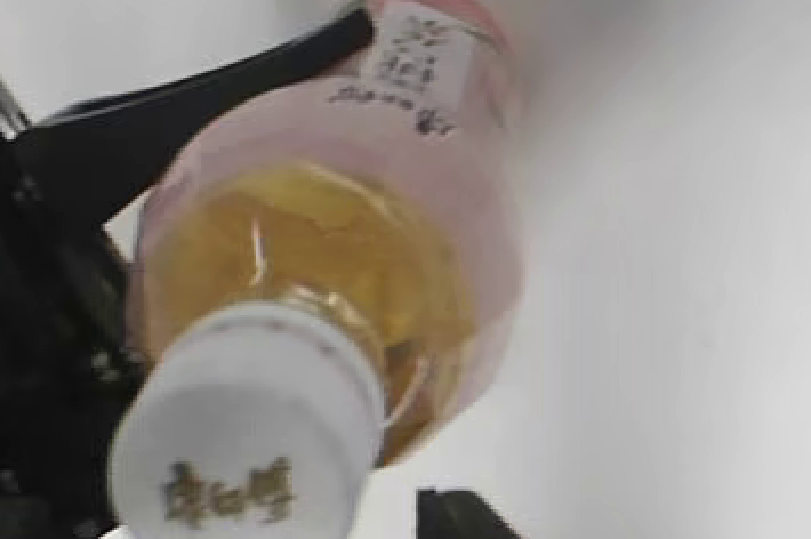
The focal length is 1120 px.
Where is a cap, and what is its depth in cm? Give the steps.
Location: (245, 451)
Endpoints: (140, 394), (357, 502)
Size in the image = √((357 − 140)² + (502 − 394)²) = 242 px
Real size ≈ 2.8 cm
Depth = focal length × real size / size in the image = 1120 × 2.8 / 242 = 13.0 cm
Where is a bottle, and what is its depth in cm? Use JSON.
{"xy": [325, 279], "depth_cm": 15.4}
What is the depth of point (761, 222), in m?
0.295
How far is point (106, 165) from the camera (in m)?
0.226
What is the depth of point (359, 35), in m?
0.221
